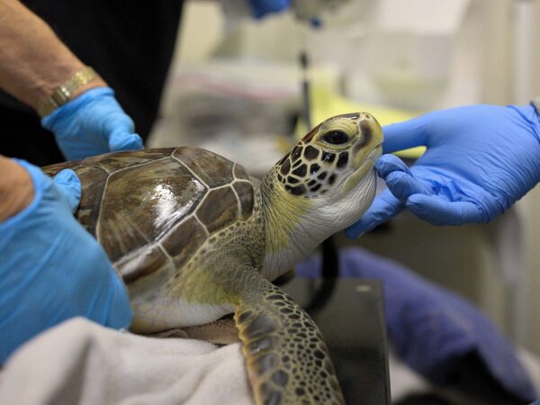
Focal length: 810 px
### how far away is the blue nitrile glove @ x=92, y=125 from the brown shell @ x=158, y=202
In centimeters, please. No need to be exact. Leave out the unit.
22

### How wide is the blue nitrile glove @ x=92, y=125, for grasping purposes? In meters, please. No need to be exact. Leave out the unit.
0.11

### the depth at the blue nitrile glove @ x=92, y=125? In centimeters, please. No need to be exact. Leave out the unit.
95

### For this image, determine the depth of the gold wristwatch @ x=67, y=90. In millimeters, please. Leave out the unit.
954

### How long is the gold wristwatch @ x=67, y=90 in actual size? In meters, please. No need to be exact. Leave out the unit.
0.08

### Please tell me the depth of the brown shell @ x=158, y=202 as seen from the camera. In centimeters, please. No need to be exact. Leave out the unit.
77

